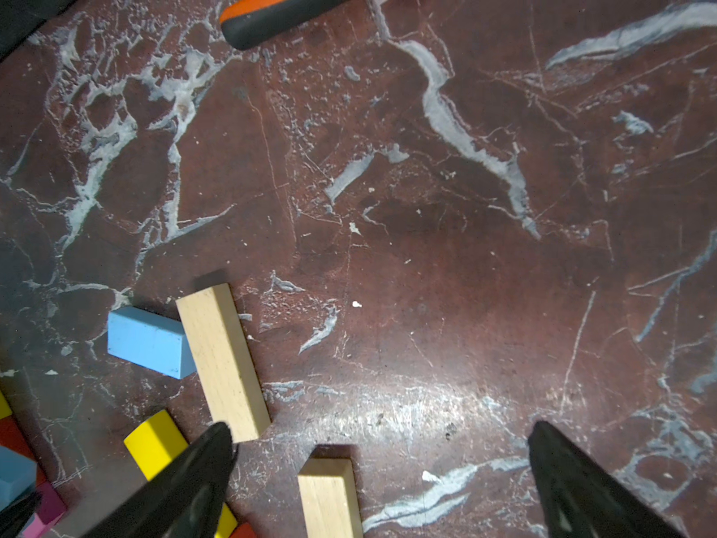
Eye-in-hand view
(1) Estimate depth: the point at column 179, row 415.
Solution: 226 mm
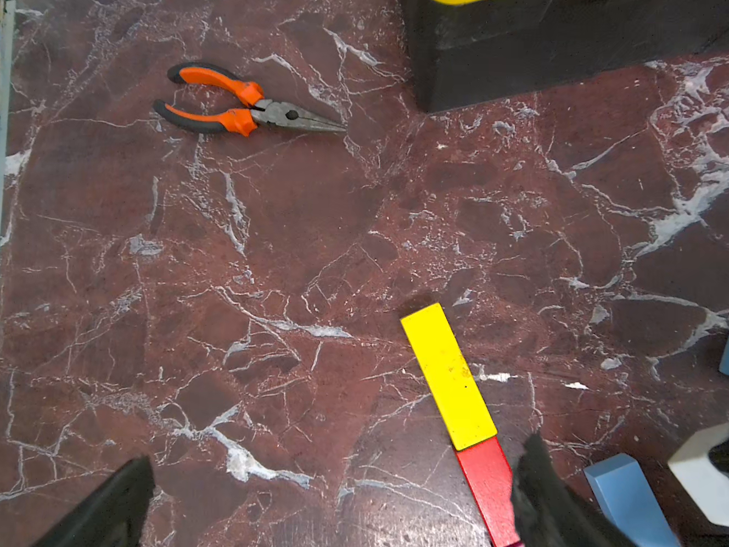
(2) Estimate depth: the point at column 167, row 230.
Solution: 297 mm
